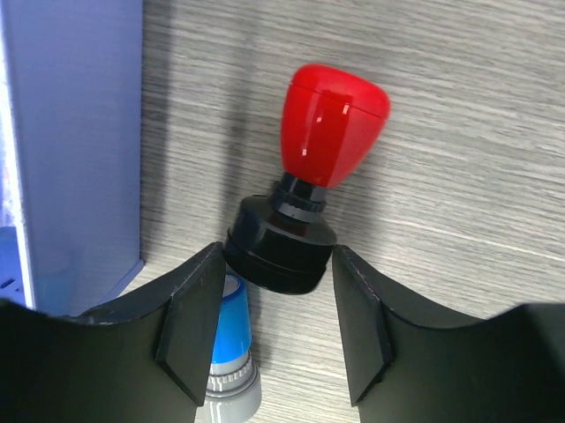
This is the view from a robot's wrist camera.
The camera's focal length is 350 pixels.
how far away is the red-and-black cylinder at pixel x=309, y=203 from the camera in this shot
12.8 cm
Please determine how far apart the spot at pixel x=504, y=308 and the red-and-black cylinder at pixel x=309, y=203 are.
10.8 cm
What depth does the camera see the violet-blue bin at pixel x=79, y=132 at?
10.2 cm
Camera distance of the blue-grey cylinder at pixel x=228, y=352?
14.6 cm
Tell me the distance from the viewpoint to the spot at pixel x=544, y=307.
3.4 cm
